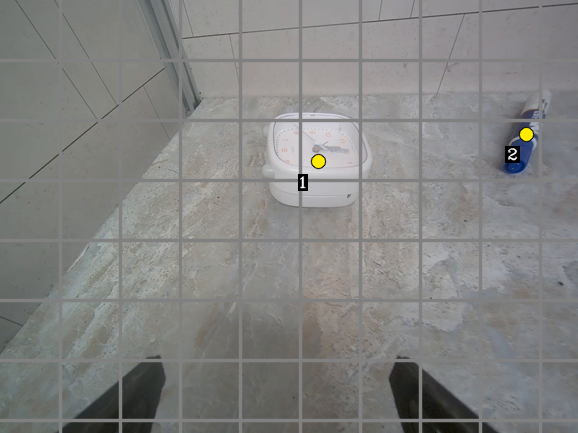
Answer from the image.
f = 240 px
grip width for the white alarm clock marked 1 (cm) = 8.6
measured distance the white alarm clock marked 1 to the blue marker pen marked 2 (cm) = 20.0
